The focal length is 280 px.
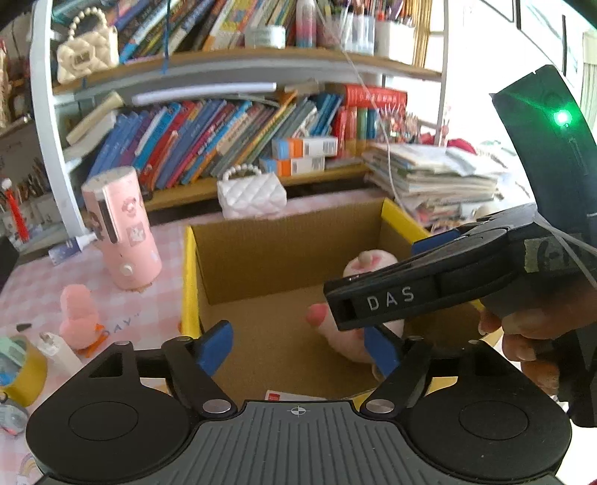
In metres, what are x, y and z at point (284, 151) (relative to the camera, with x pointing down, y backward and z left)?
(-0.232, -0.577, 0.035)

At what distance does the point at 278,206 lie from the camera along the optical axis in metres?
0.532

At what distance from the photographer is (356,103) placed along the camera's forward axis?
65.1cm

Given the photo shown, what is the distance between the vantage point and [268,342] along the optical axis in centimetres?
30.2

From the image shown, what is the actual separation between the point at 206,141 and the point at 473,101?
125.8cm

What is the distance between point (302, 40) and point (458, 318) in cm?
59.1

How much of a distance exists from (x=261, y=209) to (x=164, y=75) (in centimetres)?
37.7

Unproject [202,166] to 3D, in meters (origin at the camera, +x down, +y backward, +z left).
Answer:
(-0.205, -0.577, 0.220)

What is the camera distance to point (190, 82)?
50.9cm

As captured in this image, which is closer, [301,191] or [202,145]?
[202,145]

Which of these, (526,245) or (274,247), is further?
(274,247)

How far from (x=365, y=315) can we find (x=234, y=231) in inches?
8.13

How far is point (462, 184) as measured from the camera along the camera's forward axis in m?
0.498

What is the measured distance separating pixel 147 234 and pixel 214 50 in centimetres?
36.0

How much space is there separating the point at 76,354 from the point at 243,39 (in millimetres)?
631

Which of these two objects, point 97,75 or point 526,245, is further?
point 97,75

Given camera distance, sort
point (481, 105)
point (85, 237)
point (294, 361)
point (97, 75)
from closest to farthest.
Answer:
point (294, 361) < point (97, 75) < point (85, 237) < point (481, 105)

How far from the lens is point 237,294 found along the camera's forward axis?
1.133ft

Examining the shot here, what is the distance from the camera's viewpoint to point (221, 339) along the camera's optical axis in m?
0.115

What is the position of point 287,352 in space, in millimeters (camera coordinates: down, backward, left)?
(103, -292, 14)

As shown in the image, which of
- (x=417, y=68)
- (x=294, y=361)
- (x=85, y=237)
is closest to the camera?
(x=294, y=361)

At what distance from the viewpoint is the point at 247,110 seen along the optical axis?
0.548m

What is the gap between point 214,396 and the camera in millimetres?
64
